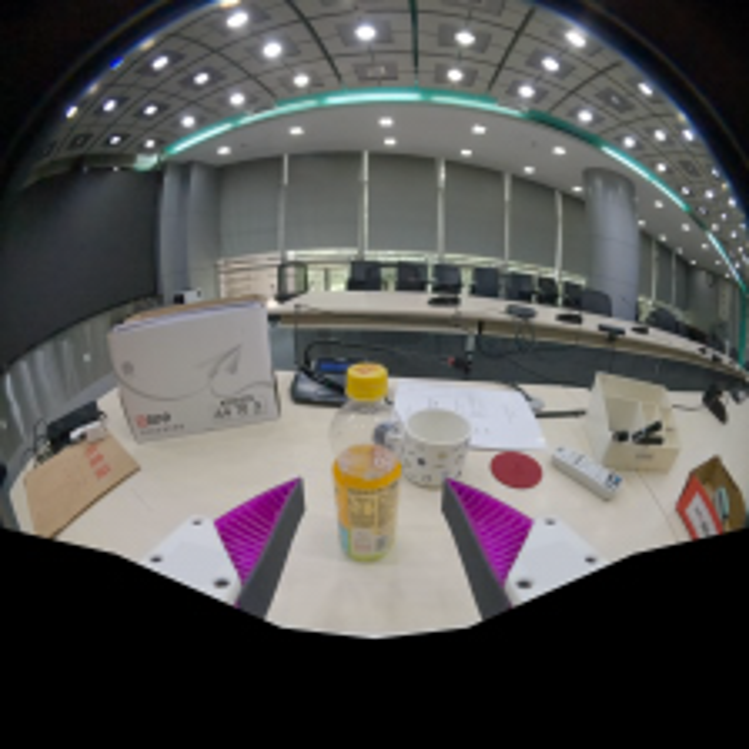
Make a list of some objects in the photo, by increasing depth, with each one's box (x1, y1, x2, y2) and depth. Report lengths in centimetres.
- orange juice bottle: [331, 364, 401, 562], 21.4 cm
- white remote control: [552, 448, 622, 498], 31.1 cm
- red round coaster: [492, 451, 542, 488], 40.1 cm
- white patterned mug: [401, 408, 471, 488], 43.6 cm
- white cardboard box: [107, 301, 281, 441], 43.8 cm
- white paper sheet: [395, 381, 545, 451], 52.8 cm
- black office chair: [582, 288, 612, 318], 261.2 cm
- black office chair: [348, 261, 385, 291], 437.9 cm
- black office chair: [471, 268, 498, 298], 443.8 cm
- black office chair: [395, 261, 428, 291], 452.8 cm
- black office chair: [431, 264, 461, 294], 463.9 cm
- black office chair: [505, 274, 535, 301], 467.3 cm
- black office chair: [274, 261, 308, 304], 470.3 cm
- black office chair: [535, 278, 558, 304], 483.2 cm
- black office chair: [562, 281, 582, 311], 497.0 cm

